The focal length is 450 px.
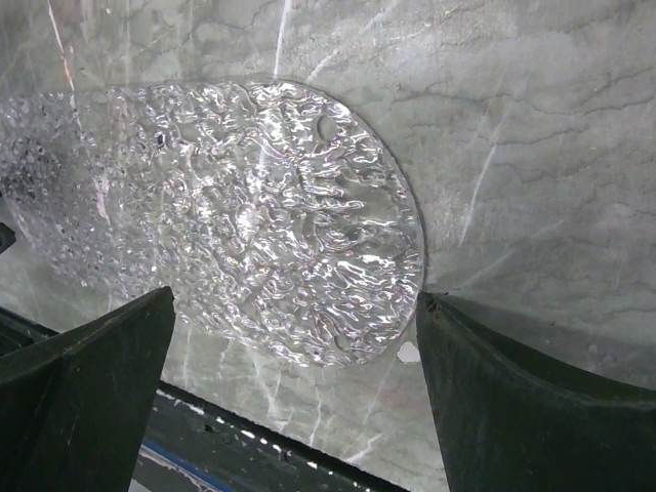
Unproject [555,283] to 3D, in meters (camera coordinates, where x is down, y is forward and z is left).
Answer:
(0.011, 0.129, -0.064)

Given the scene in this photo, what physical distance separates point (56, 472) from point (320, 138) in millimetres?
116

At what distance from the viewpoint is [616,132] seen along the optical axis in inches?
4.25

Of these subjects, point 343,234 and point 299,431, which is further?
point 299,431

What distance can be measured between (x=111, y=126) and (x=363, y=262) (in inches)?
5.52

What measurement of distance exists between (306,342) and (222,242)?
57mm

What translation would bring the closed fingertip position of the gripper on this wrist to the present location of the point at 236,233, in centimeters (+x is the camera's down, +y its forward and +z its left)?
(-2.3, 4.0, 2.7)

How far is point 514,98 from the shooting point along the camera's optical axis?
11.6 cm

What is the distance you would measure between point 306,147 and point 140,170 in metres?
0.097

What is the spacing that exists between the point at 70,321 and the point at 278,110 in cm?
26.2

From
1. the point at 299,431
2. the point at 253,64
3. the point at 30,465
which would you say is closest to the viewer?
the point at 30,465

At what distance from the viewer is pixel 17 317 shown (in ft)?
1.256

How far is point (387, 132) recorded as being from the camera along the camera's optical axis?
0.137 m

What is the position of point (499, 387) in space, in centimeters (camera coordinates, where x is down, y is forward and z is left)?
(2.7, 8.5, -3.2)

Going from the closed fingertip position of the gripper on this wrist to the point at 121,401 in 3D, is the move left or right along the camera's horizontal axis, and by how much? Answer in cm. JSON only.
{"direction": "left", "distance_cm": 3.9}

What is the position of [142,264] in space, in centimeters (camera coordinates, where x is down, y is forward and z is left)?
(1.0, 23.8, 10.1)

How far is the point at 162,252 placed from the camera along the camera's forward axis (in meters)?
0.223

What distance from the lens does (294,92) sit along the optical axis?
14.9 cm

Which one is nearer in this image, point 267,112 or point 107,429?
point 107,429

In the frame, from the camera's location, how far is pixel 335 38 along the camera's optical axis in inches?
5.30

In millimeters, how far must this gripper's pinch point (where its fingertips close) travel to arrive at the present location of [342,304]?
31

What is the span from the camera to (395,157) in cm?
13.9

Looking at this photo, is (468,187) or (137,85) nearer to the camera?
(468,187)

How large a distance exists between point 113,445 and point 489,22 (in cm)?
13.9

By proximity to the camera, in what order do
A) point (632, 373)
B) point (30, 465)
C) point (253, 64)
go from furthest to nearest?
point (253, 64), point (632, 373), point (30, 465)

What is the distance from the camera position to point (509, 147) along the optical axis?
0.121 metres

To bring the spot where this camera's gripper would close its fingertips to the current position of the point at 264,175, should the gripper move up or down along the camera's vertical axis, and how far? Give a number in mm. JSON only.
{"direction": "up", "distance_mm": 45}
